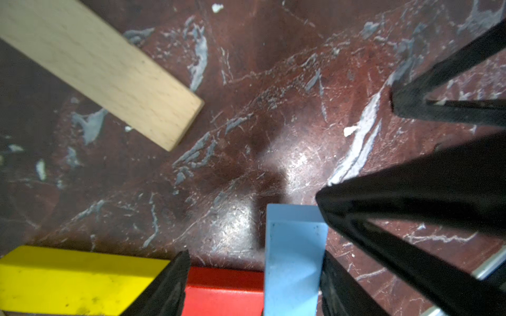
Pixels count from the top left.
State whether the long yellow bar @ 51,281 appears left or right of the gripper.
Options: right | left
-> left
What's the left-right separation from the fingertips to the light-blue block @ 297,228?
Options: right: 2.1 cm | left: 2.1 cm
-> right: 2.1 cm
